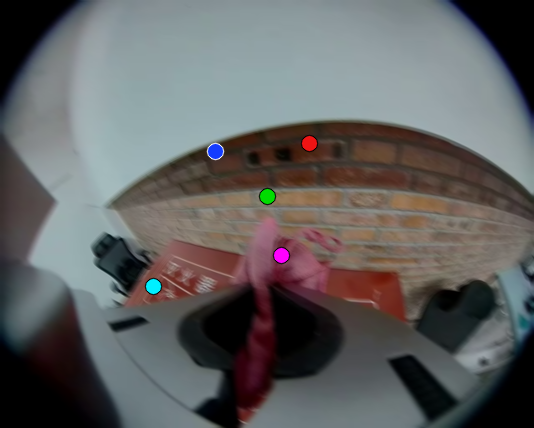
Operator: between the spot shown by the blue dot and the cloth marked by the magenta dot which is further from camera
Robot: The spot shown by the blue dot is more distant.
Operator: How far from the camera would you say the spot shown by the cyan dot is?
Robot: That's 5.6 inches.
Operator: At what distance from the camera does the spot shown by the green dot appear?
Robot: It's roughly 14.2 inches from the lens.
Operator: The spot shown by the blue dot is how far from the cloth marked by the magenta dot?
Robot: My estimate is 13.7 inches.
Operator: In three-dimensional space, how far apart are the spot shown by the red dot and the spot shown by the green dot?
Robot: roughly 7.0 inches
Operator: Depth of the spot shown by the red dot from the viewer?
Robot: The depth is 9.5 inches.
